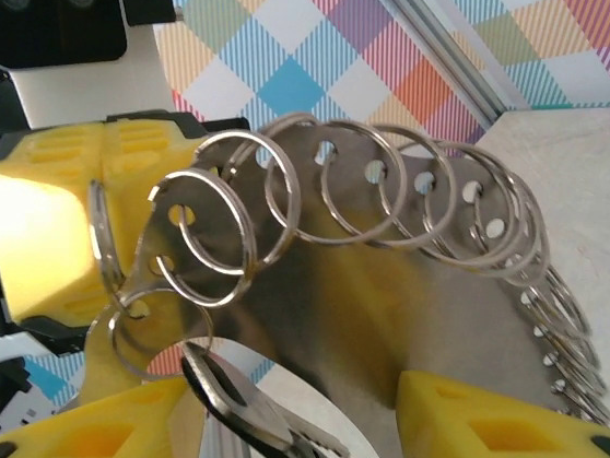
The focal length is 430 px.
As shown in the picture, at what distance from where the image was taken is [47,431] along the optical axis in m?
0.07

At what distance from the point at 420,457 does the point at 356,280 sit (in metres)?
0.03

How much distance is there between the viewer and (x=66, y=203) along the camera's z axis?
0.07 m

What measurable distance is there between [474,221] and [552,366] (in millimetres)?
50

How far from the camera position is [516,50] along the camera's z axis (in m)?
0.66

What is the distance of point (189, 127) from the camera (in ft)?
0.36

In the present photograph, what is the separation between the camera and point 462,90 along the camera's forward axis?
2.638ft

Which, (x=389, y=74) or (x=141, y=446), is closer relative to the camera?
(x=141, y=446)

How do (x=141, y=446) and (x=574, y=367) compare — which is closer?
(x=141, y=446)

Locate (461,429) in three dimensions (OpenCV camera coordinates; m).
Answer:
(0.024, 0.031, 0.066)

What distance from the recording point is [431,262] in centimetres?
9.5

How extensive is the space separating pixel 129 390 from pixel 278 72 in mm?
708

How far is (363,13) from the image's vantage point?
73.4cm

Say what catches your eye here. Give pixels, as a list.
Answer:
- key [259, 411]
- keyring [358, 239]

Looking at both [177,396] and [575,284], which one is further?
[575,284]

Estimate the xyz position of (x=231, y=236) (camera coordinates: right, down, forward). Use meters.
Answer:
(-0.013, 0.001, 0.076)

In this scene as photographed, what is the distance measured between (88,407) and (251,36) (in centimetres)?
71.8

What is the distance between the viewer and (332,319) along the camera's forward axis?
0.285 ft
